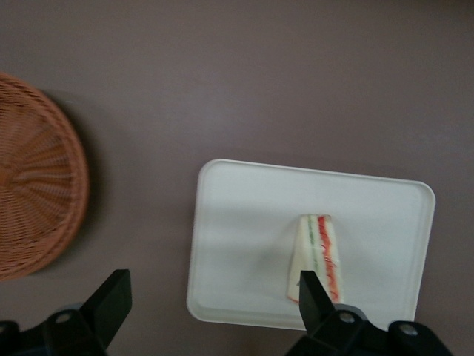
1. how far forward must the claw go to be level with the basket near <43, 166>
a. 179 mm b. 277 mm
b
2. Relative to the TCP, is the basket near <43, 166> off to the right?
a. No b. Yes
a
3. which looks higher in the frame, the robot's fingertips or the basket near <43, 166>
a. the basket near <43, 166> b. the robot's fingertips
a
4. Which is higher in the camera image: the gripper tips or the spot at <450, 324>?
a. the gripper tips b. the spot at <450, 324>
a
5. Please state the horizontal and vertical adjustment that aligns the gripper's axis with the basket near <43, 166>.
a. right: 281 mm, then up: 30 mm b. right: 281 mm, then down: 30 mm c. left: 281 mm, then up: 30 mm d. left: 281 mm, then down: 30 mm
c
